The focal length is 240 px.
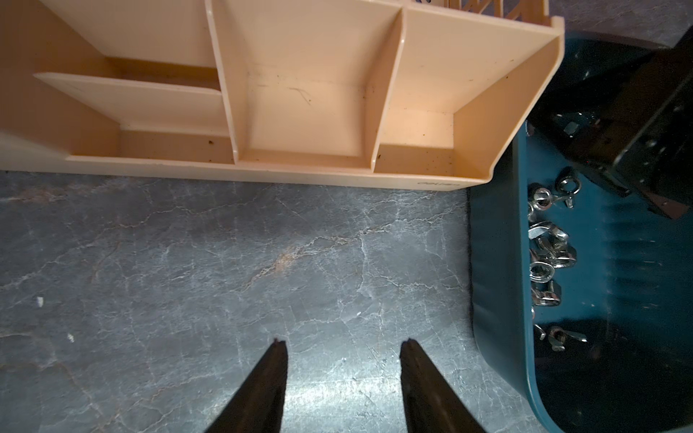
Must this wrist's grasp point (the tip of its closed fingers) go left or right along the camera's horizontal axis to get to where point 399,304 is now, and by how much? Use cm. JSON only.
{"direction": "right", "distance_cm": 4.5}

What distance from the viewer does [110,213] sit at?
16.8cm

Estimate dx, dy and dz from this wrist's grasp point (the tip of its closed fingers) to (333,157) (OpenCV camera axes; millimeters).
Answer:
(-7, -85, 64)

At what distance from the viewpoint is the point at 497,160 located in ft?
0.522

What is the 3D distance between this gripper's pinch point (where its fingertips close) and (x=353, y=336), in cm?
10.5

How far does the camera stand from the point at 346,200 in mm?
197

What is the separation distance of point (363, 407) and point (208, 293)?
14.4 cm

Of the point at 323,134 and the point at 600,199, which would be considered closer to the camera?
the point at 323,134

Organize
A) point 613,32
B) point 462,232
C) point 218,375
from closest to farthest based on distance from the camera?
1. point 218,375
2. point 462,232
3. point 613,32

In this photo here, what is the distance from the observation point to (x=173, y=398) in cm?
16.9

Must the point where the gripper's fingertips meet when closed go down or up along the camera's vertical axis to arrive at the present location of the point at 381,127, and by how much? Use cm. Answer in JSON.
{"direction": "up", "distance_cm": 9.6}

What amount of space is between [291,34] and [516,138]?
142mm

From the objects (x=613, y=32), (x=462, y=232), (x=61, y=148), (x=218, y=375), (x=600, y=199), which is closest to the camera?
(x=61, y=148)

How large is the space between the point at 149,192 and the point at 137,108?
0.194 ft

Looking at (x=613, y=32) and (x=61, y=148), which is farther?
(x=613, y=32)

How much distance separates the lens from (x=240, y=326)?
0.587ft

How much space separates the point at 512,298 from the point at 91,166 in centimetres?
26.2

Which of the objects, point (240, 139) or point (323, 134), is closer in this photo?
point (240, 139)

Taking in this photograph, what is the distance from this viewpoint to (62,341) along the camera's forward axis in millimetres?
159

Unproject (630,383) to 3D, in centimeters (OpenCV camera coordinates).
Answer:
(24.3, 13.4, 20.5)

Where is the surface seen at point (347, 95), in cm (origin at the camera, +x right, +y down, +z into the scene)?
(0.2, -7.5, 16.4)

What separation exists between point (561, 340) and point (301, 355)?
227 mm

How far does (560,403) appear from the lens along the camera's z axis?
0.661 feet

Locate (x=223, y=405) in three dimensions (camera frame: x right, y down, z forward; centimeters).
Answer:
(-8.6, 12.8, 17.4)

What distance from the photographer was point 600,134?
0.139 meters

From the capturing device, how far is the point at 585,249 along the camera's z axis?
0.229 meters

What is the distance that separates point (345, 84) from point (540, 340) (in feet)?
0.844
